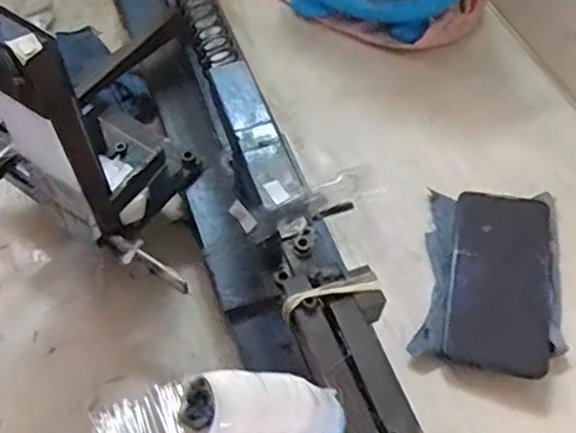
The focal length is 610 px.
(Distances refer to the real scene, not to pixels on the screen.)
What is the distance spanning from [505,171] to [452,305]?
0.169 m

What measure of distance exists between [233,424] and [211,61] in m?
0.296

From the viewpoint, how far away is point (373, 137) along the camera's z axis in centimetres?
61.7

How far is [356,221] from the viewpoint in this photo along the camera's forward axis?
0.559 metres

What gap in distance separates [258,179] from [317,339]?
106 mm

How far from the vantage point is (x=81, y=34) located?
2.287ft

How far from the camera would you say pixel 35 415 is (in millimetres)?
470

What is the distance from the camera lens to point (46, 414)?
47.1 centimetres

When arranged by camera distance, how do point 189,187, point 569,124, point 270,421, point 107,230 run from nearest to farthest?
point 270,421
point 107,230
point 189,187
point 569,124

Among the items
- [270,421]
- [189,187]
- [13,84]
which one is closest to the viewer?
[270,421]

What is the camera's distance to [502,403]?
0.482 metres

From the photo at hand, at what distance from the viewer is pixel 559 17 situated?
2.061 ft

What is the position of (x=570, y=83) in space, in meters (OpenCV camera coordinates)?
(0.289, -0.136, 0.636)

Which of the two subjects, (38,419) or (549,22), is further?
(549,22)

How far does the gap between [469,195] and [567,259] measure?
99 mm

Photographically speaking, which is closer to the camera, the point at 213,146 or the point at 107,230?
the point at 107,230

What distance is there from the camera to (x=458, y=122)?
2.104 feet

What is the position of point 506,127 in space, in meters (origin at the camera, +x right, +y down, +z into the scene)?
(0.224, -0.092, 0.637)

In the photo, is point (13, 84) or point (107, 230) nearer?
point (13, 84)

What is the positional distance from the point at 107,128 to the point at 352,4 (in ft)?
1.018

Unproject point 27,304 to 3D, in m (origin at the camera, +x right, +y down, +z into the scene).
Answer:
(-0.224, 0.075, 0.523)

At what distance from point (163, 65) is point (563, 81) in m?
0.415

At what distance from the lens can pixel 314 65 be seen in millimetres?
645
